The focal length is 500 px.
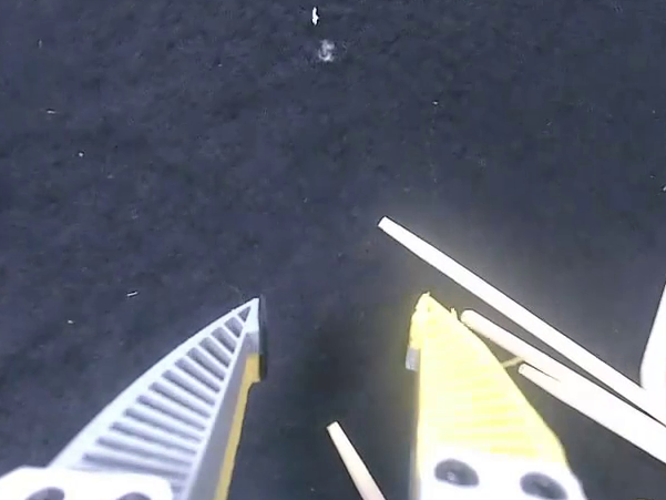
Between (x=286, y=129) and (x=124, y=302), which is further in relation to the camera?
(x=286, y=129)

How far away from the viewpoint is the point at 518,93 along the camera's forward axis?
8.45 inches

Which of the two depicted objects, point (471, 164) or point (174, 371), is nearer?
point (174, 371)

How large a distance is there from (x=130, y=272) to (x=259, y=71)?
0.297 ft

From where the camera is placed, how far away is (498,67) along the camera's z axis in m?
0.217

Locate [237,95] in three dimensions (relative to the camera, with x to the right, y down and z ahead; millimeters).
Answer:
(-36, -58, 189)

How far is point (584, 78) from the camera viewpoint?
0.733ft

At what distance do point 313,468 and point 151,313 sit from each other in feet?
0.232

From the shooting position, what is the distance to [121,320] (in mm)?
159

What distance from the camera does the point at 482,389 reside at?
0.099 metres

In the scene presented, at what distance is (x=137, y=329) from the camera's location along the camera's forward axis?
0.159m

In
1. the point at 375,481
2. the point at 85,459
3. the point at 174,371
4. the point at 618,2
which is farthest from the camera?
the point at 618,2

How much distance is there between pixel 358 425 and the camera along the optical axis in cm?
16.4

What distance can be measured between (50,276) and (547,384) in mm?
170

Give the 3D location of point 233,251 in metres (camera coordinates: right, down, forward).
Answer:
(-0.034, 0.000, 0.172)

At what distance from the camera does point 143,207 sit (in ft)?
0.559

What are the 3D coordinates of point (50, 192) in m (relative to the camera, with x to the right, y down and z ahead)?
(-0.094, -0.019, 0.166)

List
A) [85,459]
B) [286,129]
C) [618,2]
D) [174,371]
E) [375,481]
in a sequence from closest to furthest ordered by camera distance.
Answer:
1. [85,459]
2. [174,371]
3. [375,481]
4. [286,129]
5. [618,2]

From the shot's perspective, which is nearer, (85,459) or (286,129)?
(85,459)

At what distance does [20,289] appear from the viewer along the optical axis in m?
0.156

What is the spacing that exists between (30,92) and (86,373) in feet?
0.327

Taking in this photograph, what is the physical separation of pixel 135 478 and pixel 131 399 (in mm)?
23

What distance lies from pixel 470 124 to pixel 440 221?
0.149 ft
